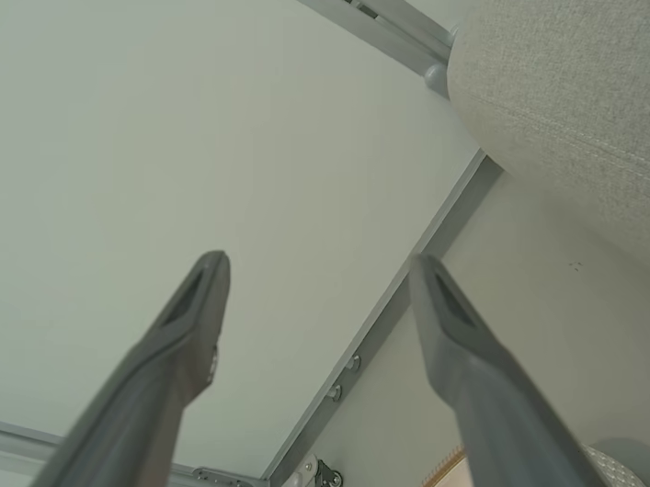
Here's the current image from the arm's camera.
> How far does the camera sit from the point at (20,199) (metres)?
0.687 m, roughly.
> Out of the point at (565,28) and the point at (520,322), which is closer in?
The point at (565,28) sits closer.
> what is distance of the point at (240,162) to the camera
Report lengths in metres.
I'd say 0.727 m.
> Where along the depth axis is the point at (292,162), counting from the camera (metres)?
Somewhere near 0.742 m.
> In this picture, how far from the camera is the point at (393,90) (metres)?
Roughly 0.719 m from the viewpoint.
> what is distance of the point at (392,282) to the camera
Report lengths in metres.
The camera is 0.879 m from the point at (392,282).
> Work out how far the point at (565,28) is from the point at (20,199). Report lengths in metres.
Roughly 0.756 m in a straight line.
